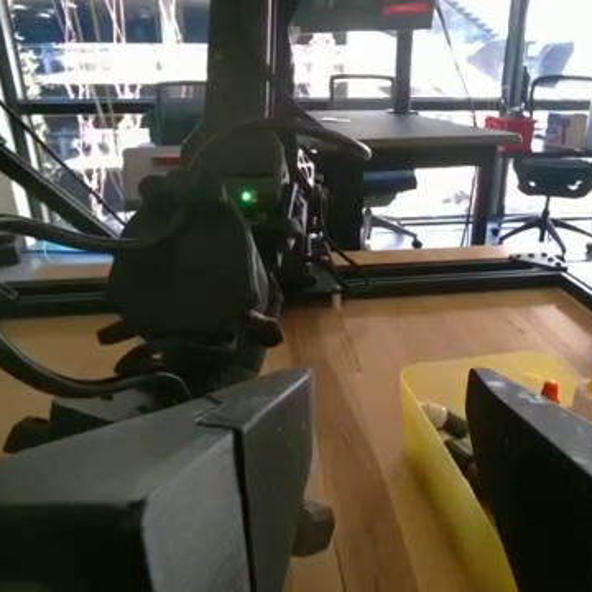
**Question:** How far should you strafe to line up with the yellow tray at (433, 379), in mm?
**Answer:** 56 millimeters right

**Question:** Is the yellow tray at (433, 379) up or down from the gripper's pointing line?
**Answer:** down

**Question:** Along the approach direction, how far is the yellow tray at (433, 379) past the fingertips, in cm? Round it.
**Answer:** 27 centimeters

